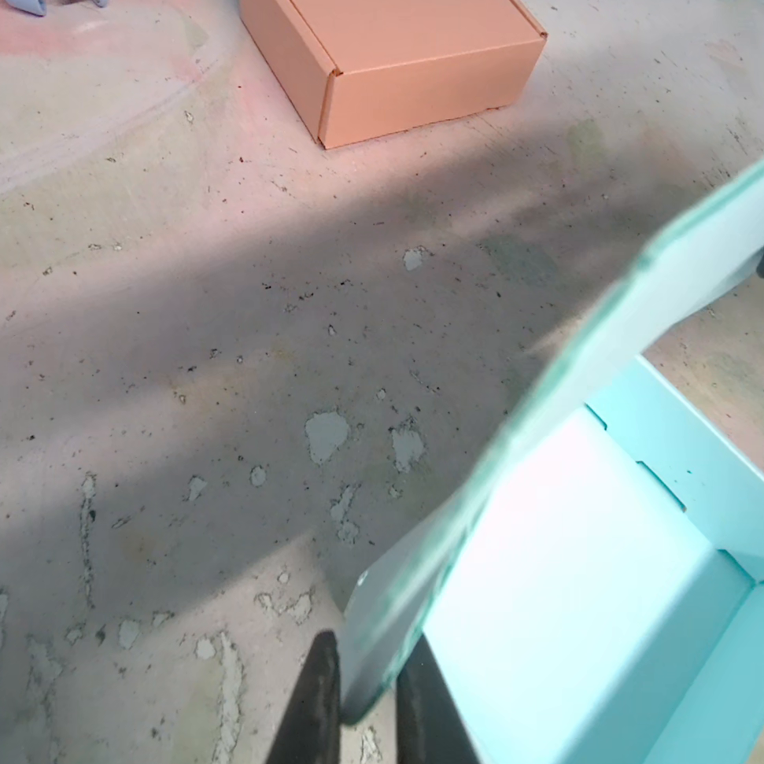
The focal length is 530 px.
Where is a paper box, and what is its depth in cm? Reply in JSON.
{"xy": [398, 39], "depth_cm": 28.0}
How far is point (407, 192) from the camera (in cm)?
29.4
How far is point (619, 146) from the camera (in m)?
0.361
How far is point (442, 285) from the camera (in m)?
0.272
